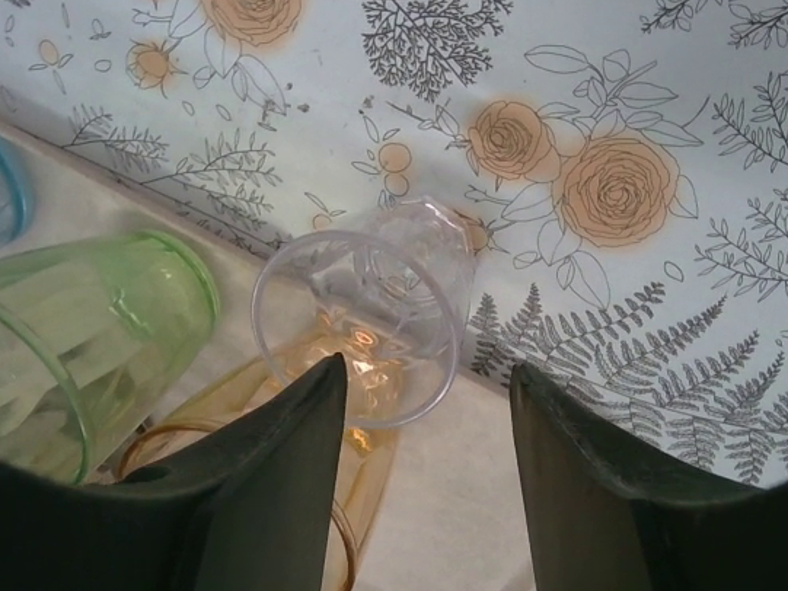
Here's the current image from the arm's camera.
Which side of the frame should the arm head for if it wants to touch the green tumbler: left or right? Answer: left
Would the test x > width / 2 evaluate to true for the green tumbler? Answer: no
